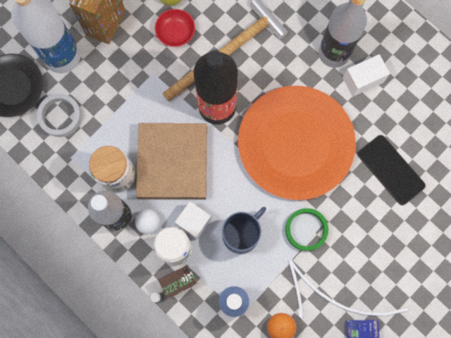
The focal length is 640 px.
Check whether the distance from the camera to the box at x=177, y=282 exceeds 2.5 meters. Return a boolean.
False

The bowl at x=175, y=27 is how far from the camera? Round it.
About 1.5 meters.

Estimate, in the real 3D scene, the distance from the box at x=177, y=282 to the bowl at x=175, y=27. Round it.
About 0.6 meters.

Estimate depth: the bottle at x=109, y=210. Round it.
About 1.3 meters.

